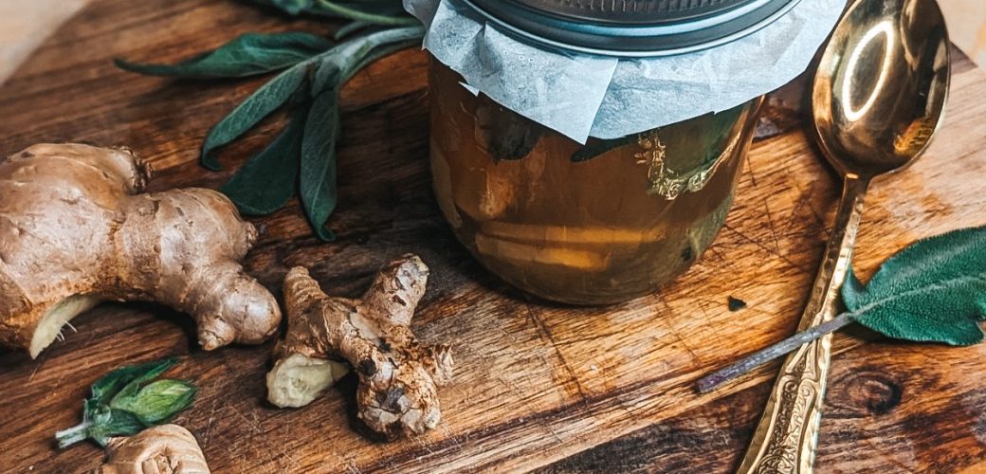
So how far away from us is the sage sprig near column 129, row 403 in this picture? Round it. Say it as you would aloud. thirty-eight centimetres
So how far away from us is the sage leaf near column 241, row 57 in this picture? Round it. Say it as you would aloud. forty-five centimetres
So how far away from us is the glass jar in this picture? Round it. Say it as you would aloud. thirty-six centimetres
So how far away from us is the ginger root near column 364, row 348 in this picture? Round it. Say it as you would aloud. thirty-seven centimetres
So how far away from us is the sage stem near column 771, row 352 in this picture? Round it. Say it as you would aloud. thirty-eight centimetres
